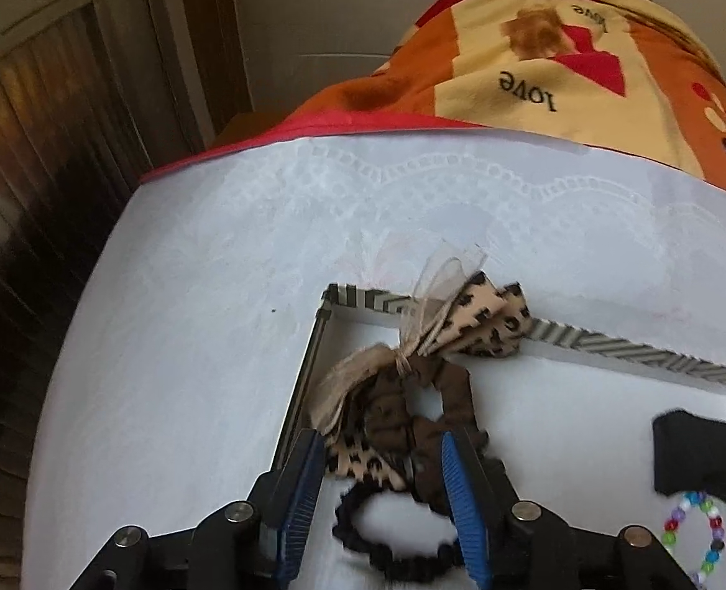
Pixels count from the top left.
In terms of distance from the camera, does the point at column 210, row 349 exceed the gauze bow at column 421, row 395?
yes
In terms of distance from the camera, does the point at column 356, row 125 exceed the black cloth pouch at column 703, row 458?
yes
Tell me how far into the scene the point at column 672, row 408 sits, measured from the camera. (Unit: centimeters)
19.3 centimeters or so.
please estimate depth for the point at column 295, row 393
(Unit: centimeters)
17.2 centimeters, roughly.
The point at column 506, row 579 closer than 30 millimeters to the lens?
no
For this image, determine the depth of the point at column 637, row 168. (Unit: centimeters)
The point at column 637, row 168 sits about 23.6 centimeters away.
